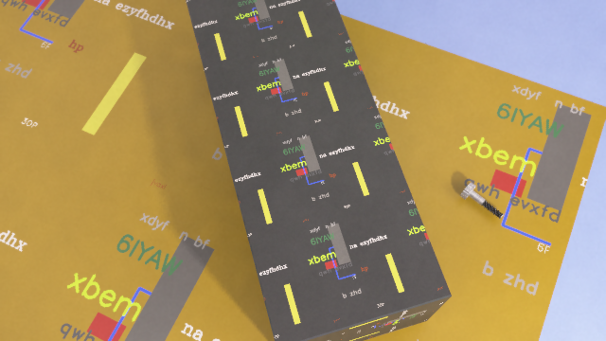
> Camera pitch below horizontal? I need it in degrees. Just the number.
66
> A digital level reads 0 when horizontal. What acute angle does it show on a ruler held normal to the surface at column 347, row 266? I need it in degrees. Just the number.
90
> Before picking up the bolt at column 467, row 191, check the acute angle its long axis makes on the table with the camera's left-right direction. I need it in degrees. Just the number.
43
